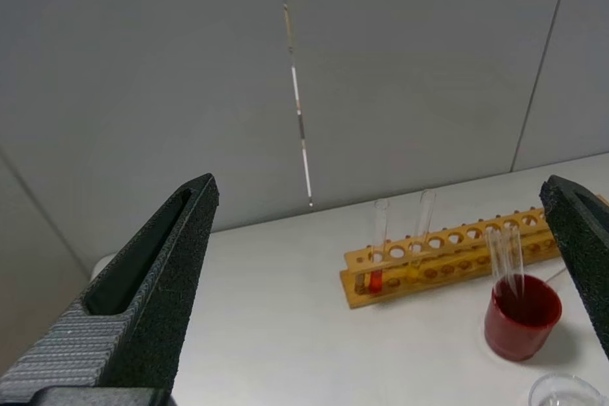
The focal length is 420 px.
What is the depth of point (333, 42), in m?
0.590
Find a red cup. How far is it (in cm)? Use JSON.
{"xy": [524, 335], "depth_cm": 49.4}
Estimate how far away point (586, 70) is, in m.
0.722
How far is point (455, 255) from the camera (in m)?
0.619
